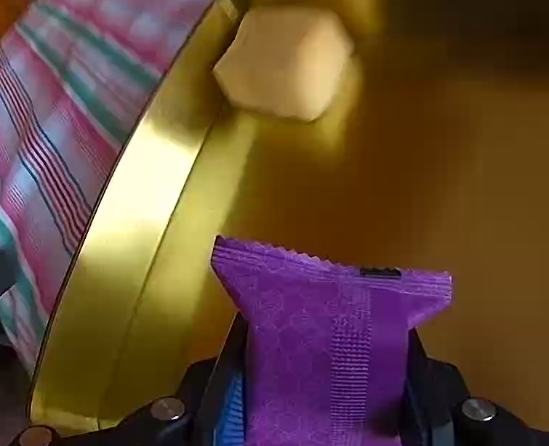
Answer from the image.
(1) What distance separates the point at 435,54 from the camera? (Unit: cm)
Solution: 22.7 cm
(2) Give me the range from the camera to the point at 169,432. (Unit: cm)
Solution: 7.2 cm
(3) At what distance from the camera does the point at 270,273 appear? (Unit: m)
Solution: 0.097 m
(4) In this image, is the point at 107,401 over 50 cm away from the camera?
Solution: No
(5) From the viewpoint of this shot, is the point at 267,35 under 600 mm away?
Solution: Yes
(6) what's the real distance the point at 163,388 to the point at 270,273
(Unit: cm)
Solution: 15.4 cm
